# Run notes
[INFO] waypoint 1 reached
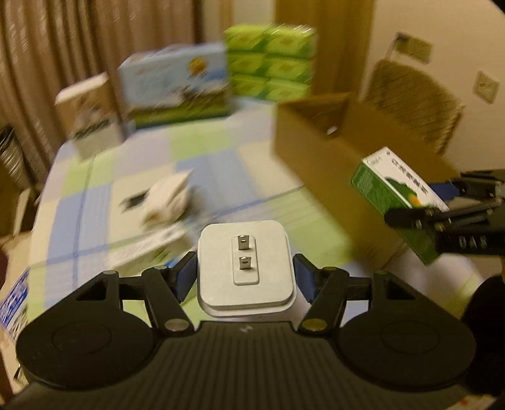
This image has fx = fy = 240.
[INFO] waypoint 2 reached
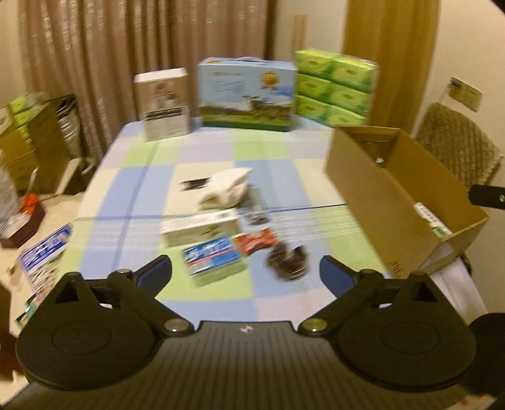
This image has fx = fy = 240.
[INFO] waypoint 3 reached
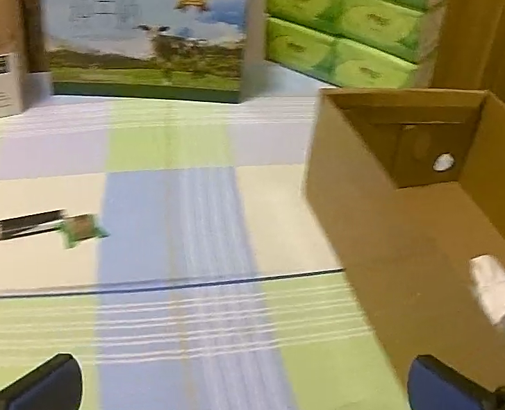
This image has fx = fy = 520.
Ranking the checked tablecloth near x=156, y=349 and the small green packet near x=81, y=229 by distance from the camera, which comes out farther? small green packet
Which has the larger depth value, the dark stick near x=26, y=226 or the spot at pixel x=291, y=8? spot at pixel x=291, y=8
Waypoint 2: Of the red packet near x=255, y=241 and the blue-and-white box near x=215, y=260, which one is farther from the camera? red packet
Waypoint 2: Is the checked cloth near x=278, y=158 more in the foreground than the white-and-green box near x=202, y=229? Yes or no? no
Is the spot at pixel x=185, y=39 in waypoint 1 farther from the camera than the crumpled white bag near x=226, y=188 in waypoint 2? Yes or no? yes
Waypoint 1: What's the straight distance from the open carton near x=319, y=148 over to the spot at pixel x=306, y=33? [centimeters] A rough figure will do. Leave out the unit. 41
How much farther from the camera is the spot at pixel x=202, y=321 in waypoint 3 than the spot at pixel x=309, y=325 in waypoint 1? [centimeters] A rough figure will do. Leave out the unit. 37
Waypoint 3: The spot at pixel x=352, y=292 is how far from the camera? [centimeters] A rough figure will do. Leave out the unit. 47
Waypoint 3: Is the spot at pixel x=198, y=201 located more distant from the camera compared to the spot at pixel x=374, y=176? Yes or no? yes
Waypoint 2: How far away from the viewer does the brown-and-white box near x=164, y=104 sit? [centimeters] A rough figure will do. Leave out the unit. 58
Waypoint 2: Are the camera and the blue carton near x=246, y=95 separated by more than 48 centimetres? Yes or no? yes
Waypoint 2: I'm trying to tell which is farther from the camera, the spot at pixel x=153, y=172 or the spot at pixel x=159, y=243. spot at pixel x=153, y=172
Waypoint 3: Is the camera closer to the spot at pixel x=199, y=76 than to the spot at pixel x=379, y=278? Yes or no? no
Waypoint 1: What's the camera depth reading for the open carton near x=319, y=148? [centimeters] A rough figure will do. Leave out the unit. 36
